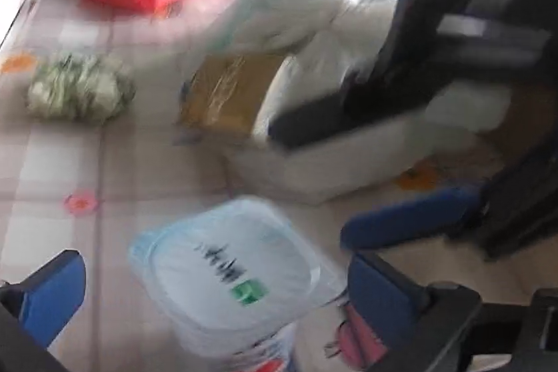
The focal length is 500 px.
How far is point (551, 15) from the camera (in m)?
0.111
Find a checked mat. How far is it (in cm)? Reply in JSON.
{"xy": [52, 181], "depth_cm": 30.4}
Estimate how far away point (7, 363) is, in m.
0.066
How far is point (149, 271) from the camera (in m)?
0.172
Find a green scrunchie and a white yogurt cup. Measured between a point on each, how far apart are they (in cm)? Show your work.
Green scrunchie: pixel (82, 88), depth ≈ 34.6 cm
White yogurt cup: pixel (239, 281), depth ≈ 17.1 cm
Difference in the image plane ≈ 13.6 cm
Depth difference = 34.6 - 17.1 = 17.5 cm
Straight-line distance = √(difference in the image plane² + depth difference²) = √(13.6² + 17.5²) = 22.2 cm
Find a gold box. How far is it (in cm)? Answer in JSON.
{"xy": [239, 91], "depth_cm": 30.6}
